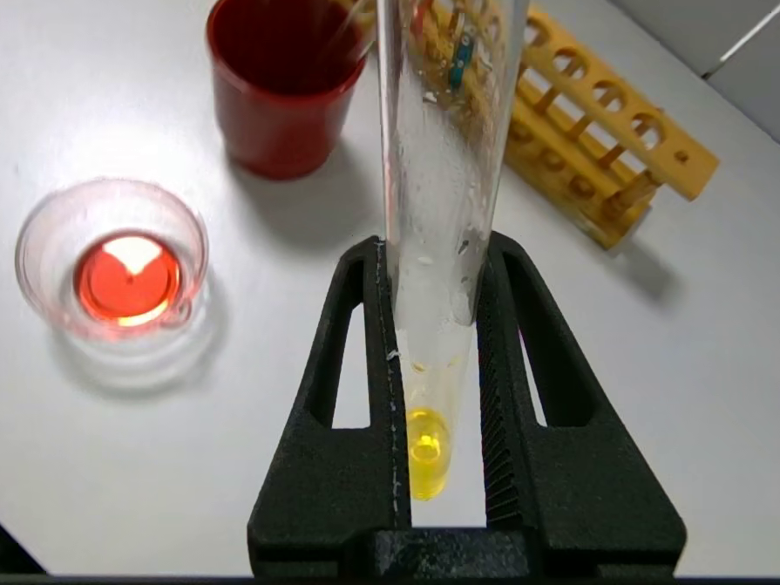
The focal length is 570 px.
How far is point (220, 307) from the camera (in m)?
0.320
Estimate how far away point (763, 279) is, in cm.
42.4
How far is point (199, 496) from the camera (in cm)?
28.4
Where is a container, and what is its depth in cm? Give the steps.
Location: (112, 257)
Opposite edges: (111, 179), (111, 341)
Size in pixels = 341 - 179 = 162 px
Physical size ≈ 8.4 cm
Distance = focal length · physical size / size in pixels = 570 · 8.4 / 162 = 29.6 cm
